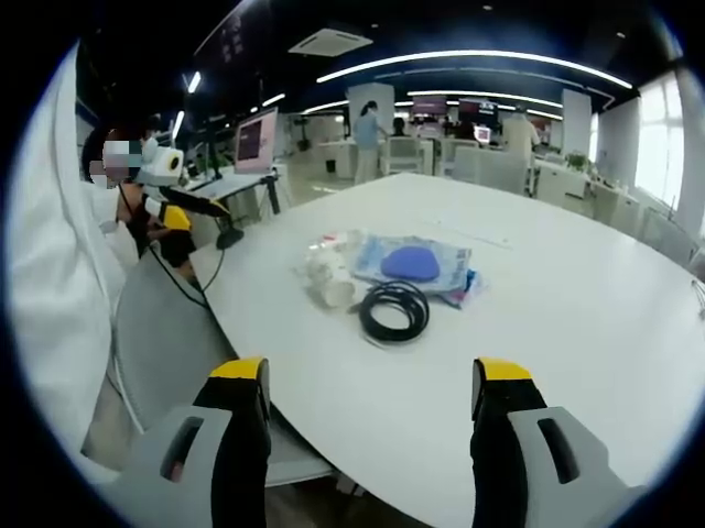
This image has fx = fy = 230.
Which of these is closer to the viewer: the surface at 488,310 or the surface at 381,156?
the surface at 488,310
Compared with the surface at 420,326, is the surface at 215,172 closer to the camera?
no
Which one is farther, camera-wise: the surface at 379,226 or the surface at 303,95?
the surface at 303,95
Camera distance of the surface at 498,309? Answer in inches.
roughly 13.5 in
